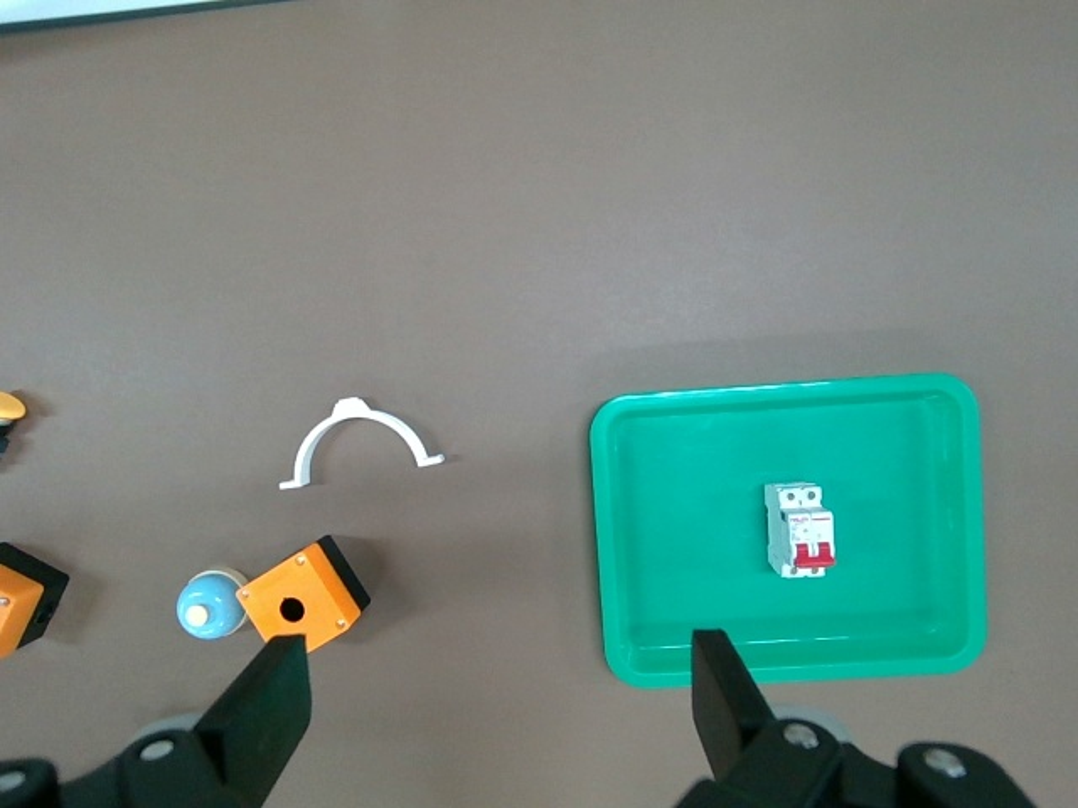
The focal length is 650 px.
[request] Depth estimate for the green tray at (x=683, y=462), please. (Unit: cm) Tell me briefly.
[reply] 59.1 centimeters from the camera.
[request] Can the hand, opened 20 centimeters, get around the green tray at (x=683, y=462)?
[reply] no
